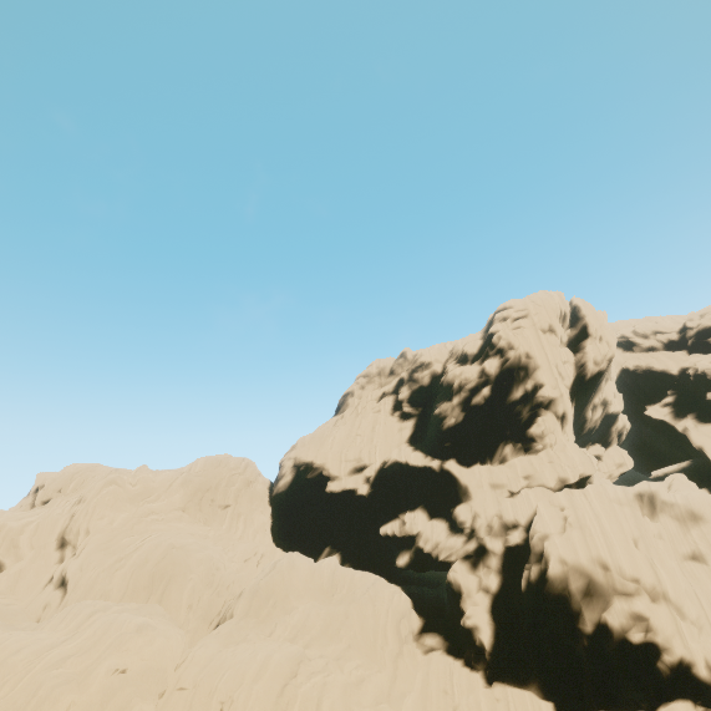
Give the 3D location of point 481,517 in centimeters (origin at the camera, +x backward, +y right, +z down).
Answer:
(-3228, 992, 1292)

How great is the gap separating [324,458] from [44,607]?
26976 mm

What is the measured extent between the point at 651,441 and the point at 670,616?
101 feet

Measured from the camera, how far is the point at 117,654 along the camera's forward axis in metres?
19.3

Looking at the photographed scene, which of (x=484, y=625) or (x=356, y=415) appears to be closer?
(x=484, y=625)

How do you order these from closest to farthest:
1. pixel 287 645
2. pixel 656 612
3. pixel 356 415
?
pixel 287 645
pixel 656 612
pixel 356 415

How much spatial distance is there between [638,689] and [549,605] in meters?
6.25

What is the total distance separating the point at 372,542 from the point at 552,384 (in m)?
23.1

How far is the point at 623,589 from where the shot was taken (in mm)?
26722

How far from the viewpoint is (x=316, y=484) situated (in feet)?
152

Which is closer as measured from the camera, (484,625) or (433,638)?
(484,625)

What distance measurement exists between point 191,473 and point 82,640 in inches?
1002

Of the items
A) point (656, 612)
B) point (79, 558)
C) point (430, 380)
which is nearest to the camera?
point (656, 612)

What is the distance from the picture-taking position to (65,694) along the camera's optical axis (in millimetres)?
16970

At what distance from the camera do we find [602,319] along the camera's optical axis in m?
43.3

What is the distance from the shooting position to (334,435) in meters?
50.0

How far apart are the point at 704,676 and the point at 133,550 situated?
38155 millimetres

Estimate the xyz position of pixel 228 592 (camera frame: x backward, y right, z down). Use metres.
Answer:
(-34.39, -11.05, 20.58)

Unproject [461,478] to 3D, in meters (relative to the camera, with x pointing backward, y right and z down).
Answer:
(-36.33, 9.43, 11.13)

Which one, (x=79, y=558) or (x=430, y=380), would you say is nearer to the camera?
(x=79, y=558)

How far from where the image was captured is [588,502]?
29927 millimetres

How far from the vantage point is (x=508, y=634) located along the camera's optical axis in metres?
27.9

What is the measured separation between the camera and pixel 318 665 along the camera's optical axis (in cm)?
2320
